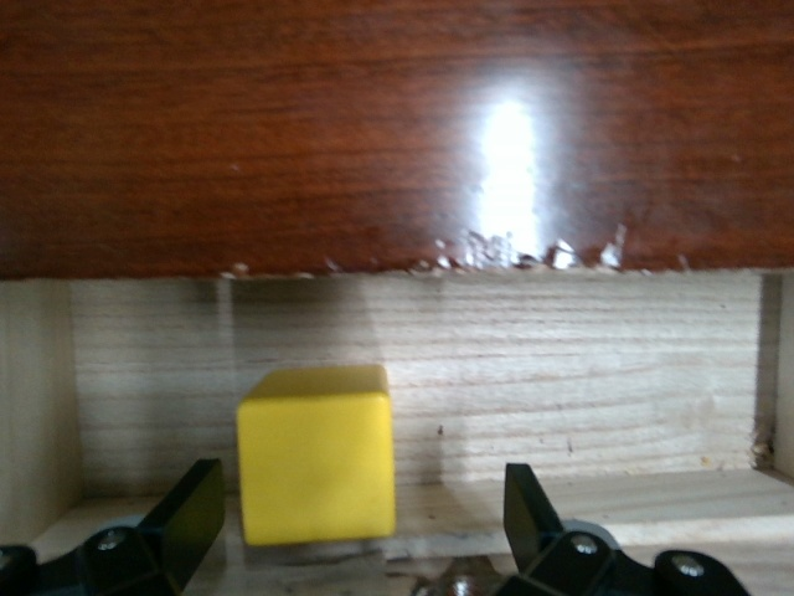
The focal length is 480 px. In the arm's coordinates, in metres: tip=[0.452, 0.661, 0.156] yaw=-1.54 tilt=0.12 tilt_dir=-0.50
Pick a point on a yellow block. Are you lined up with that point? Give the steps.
Yellow block: at (319, 453)
Going straight down, the gripper lands at: (368, 474)
Offset right in the picture: about -0.015 m
Offset up in the picture: about 0.011 m
Picture right, in the arm's axes = (cos(yaw), sin(yaw)) = (cos(-1.54), sin(-1.54)) = (0.031, -1.000)
Picture up, in the arm's axes = (-sin(yaw), cos(yaw)) = (1.000, 0.031)
Move = offset right * picture right + offset up * picture up = -0.015 * (0.031, -1.000) + 0.011 * (1.000, 0.031) = (0.011, 0.015) m
New position = tip + move = (0.452, 0.661) + (0.011, 0.015) = (0.463, 0.676) m
Length of the move = sqrt(0.011^2 + 0.015^2) = 0.019 m
Lined up (within 0.02 m)? 0.019 < 0.02, so yes
